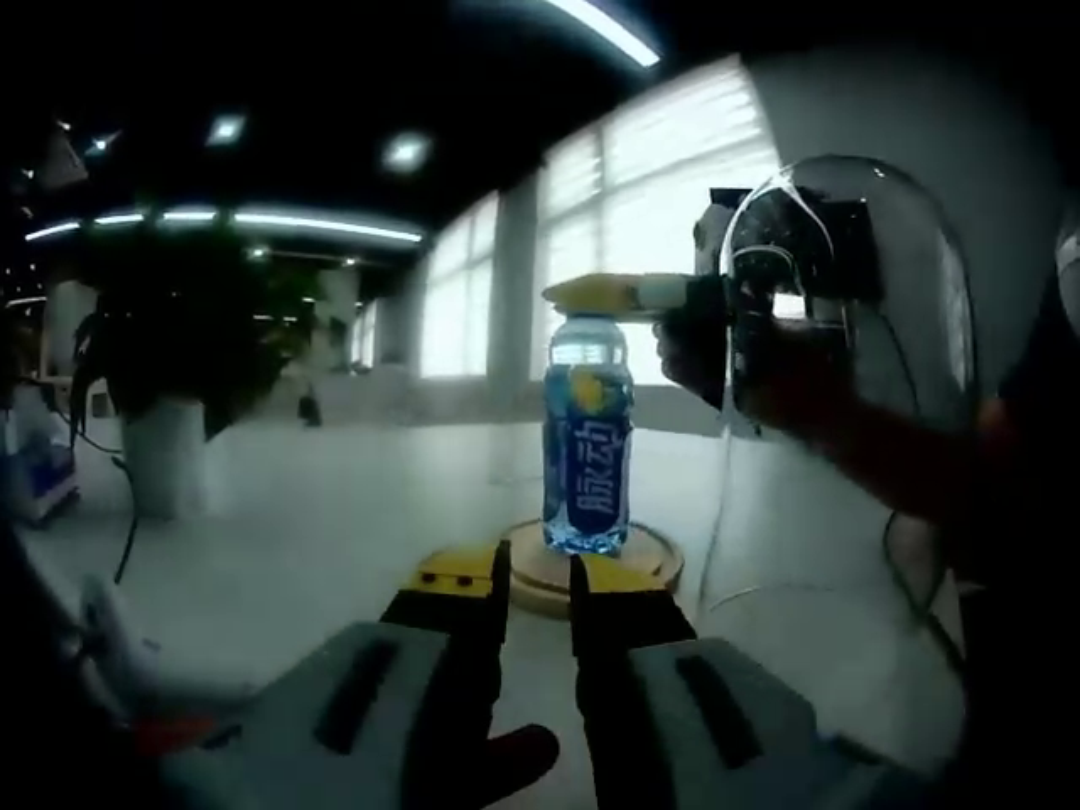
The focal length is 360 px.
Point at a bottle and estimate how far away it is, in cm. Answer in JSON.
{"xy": [586, 380], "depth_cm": 24.9}
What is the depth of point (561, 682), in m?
0.140
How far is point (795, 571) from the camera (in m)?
0.222
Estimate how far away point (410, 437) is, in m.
0.899
